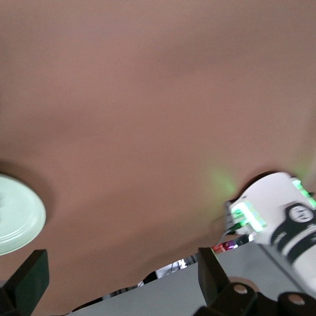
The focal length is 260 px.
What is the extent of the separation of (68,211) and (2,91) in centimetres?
24.6

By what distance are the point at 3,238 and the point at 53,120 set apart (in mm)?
248

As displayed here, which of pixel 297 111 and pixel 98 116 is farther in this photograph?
pixel 297 111

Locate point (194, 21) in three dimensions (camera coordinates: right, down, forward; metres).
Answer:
(0.046, -0.178, 0.333)

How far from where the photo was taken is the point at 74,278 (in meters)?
0.615

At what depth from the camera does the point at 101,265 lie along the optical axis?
0.618 m

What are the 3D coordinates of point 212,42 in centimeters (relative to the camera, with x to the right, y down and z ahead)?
(7.7, -16.1, 36.2)

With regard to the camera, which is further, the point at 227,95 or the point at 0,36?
the point at 227,95

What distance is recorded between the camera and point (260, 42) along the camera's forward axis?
1.273 feet

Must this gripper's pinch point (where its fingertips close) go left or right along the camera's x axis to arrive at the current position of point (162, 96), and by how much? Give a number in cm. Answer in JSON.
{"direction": "right", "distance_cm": 2.8}

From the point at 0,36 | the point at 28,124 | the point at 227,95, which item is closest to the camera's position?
the point at 0,36

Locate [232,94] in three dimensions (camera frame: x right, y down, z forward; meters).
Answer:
(0.123, -0.105, 0.430)

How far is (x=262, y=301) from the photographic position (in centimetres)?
10.6

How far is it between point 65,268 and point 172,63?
0.502 m

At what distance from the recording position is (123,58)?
1.081ft

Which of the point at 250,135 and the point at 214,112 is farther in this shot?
the point at 250,135

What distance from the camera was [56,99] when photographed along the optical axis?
0.331 m

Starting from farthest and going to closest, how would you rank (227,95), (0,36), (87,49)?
(227,95), (87,49), (0,36)

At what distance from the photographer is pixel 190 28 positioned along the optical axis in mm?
338

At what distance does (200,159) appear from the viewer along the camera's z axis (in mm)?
501

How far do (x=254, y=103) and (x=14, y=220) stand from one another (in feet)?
1.521

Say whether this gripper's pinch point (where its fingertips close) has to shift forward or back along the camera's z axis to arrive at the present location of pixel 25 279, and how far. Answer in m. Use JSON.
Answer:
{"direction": "back", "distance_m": 0.048}

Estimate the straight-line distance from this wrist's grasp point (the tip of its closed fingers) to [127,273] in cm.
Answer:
58.8

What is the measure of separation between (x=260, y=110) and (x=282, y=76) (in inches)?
2.63

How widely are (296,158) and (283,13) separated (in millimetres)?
351

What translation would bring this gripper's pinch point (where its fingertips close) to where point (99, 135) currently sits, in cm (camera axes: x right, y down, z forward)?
(-6.8, -9.5, 22.5)

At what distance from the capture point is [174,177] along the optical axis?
0.507 m
